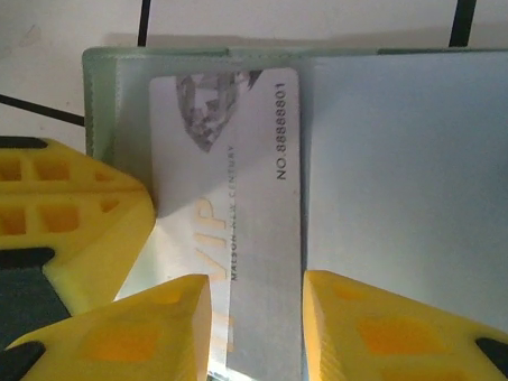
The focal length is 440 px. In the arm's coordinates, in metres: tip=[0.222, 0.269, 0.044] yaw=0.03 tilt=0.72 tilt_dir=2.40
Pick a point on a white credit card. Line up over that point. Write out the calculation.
White credit card: pixel (224, 128)
Going straight down, the gripper lands at: (299, 269)
Error right in the picture: about -0.021 m
Error up in the picture: about 0.037 m
Picture right, in the arm's axes = (cos(yaw), sin(yaw)) = (cos(0.03), sin(0.03)) = (1.000, 0.030)
Picture up, in the arm's axes = (-sin(yaw), cos(yaw)) = (-0.030, 1.000)
Move = error right * picture right + error up * picture up = -0.021 * (1.000, 0.030) + 0.037 * (-0.030, 1.000) = (-0.022, 0.036) m
Target = tip + move = (0.222, 0.269) + (-0.022, 0.036) = (0.200, 0.305) m
Distance to move = sqrt((-0.022)^2 + 0.036^2) = 0.042 m
Lined up before the move (within 0.02 m)? 0.042 >= 0.02, so no
